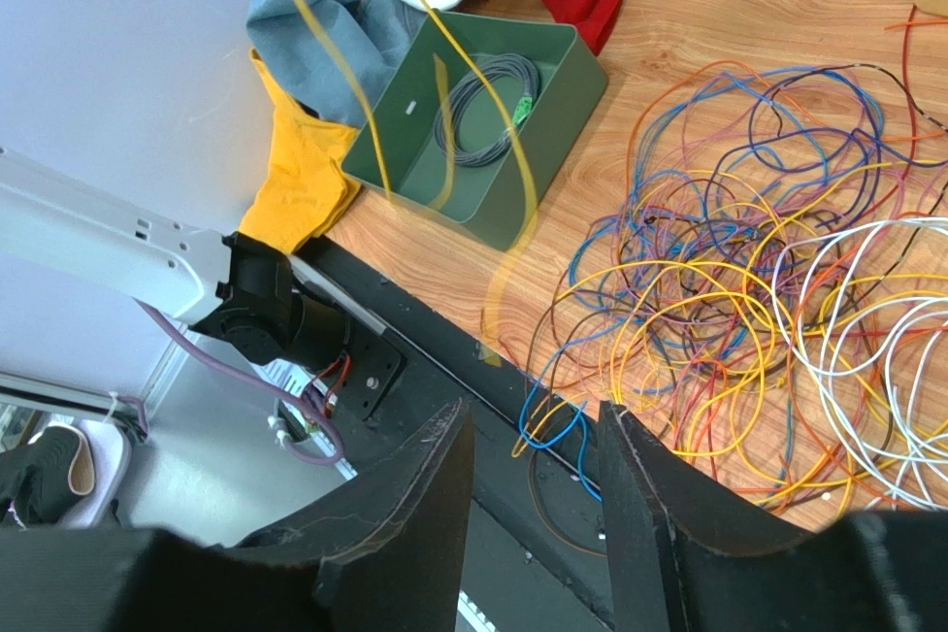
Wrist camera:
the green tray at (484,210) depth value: 490 mm
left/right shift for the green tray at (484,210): left 39 mm
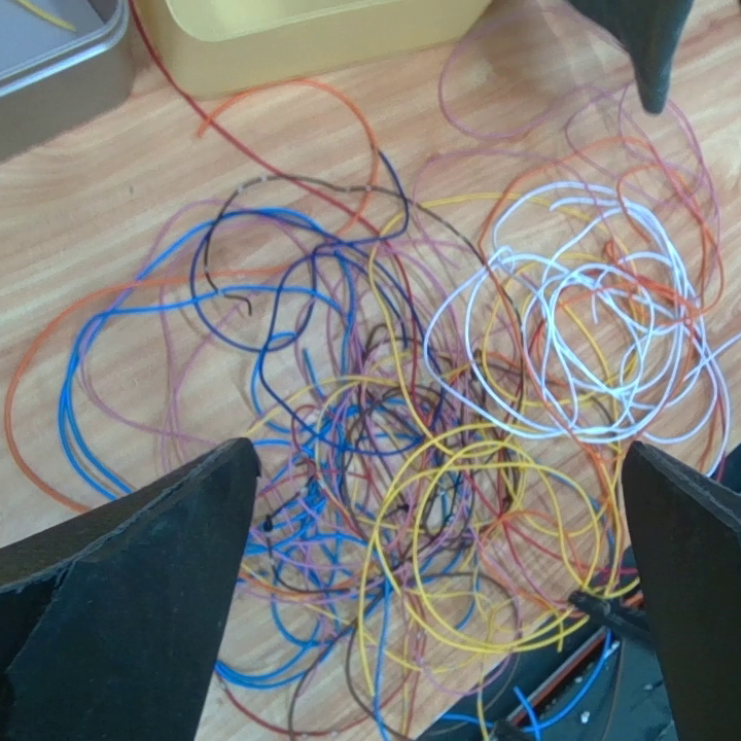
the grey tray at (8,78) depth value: 256 mm
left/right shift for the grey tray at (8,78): left 168 mm
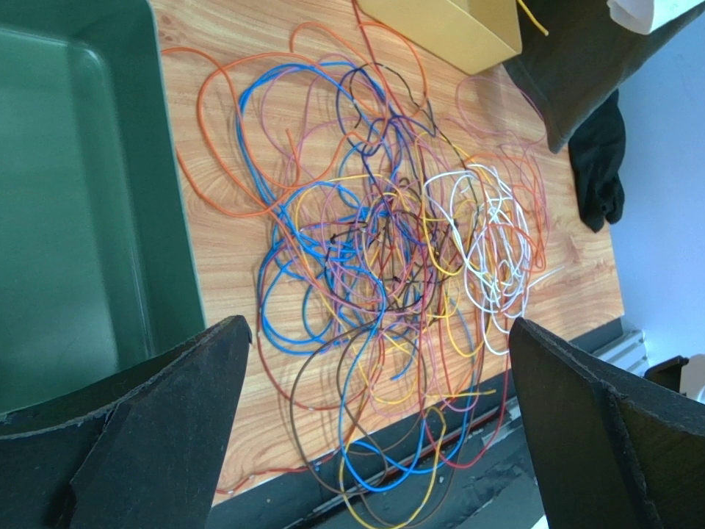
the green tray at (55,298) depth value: 219 mm
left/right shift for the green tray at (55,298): left 151 mm
